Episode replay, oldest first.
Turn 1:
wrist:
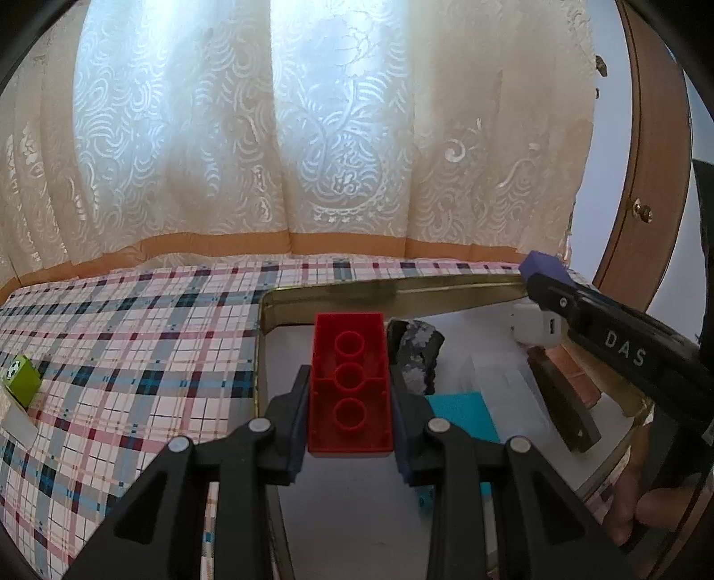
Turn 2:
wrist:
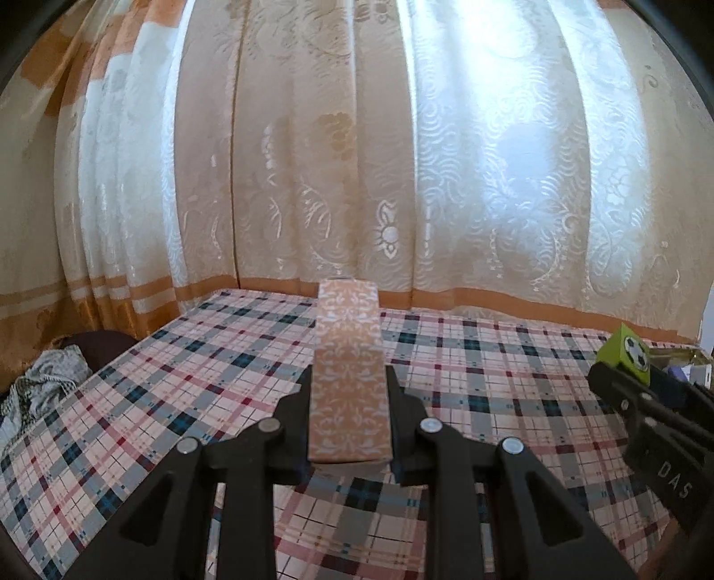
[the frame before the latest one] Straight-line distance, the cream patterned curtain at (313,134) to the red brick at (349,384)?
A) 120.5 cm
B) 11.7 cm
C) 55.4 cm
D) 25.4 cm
D) 25.4 cm
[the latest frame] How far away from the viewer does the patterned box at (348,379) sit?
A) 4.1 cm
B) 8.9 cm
B) 8.9 cm
